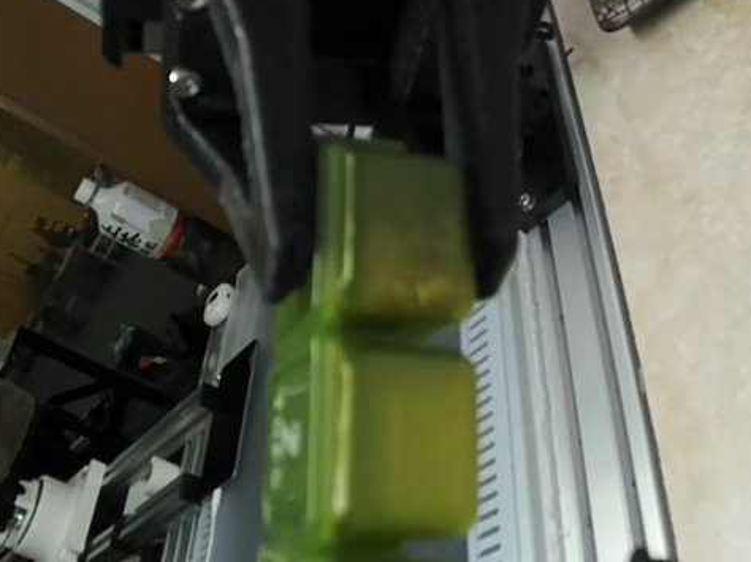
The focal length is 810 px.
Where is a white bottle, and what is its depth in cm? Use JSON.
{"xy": [138, 220], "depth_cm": 97.0}
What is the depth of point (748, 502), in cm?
31.4
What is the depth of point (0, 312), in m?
5.133
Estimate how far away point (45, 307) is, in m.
5.229
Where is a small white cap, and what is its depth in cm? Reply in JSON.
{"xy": [86, 190], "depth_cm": 96.1}
